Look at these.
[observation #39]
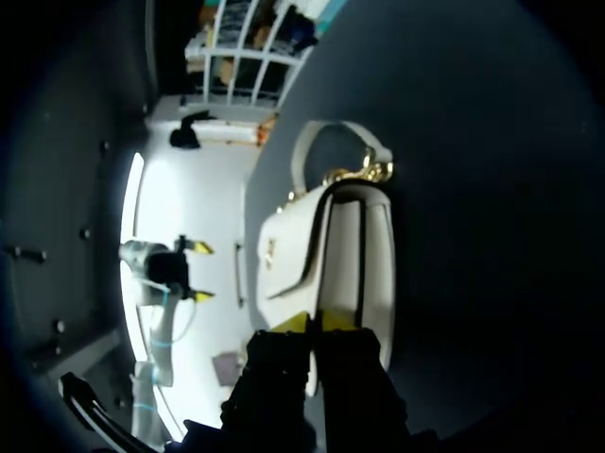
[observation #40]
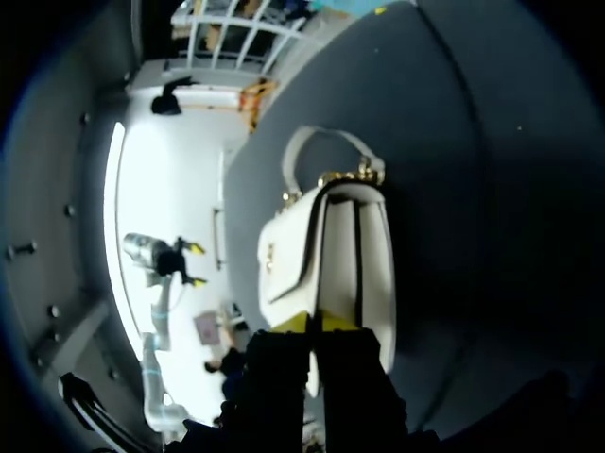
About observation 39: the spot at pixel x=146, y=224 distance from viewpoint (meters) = 2.14
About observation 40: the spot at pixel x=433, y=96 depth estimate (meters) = 0.10
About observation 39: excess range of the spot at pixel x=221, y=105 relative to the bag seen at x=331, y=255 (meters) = 2.61
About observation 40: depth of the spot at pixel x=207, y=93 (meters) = 2.34
